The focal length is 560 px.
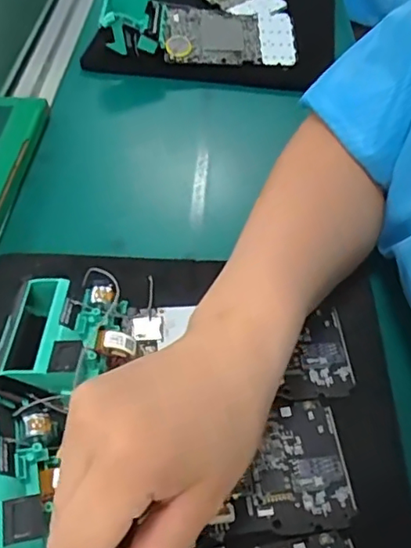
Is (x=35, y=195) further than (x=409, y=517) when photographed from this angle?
Yes

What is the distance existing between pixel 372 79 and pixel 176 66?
25.7cm

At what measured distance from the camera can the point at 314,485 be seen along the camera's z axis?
275 mm

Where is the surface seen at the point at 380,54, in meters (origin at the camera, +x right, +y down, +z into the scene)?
(0.104, -0.131, 0.330)

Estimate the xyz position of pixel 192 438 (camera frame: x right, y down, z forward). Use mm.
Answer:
(-5, 61, 210)

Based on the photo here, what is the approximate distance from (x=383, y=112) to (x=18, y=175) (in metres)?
0.279

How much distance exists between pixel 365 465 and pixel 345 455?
11 mm

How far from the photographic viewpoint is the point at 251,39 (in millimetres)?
544

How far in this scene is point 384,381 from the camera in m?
0.322

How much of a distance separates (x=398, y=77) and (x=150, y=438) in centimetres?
22.9

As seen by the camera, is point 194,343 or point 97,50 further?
point 97,50

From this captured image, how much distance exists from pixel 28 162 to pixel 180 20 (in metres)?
0.218

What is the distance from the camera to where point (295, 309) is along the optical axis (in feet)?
0.885

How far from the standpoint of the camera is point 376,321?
34.9 centimetres

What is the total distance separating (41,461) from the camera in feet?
0.887

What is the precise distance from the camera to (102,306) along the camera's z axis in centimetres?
32.0

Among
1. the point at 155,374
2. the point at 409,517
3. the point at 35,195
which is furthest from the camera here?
the point at 35,195

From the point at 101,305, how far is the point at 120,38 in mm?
312

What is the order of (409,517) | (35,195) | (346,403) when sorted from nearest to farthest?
(409,517), (346,403), (35,195)

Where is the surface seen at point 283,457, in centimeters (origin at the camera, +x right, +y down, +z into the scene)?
(3.9, 9.3, 28.5)

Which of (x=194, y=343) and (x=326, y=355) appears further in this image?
(x=326, y=355)

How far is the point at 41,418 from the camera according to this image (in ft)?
0.893

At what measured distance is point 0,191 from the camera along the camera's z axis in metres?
0.425
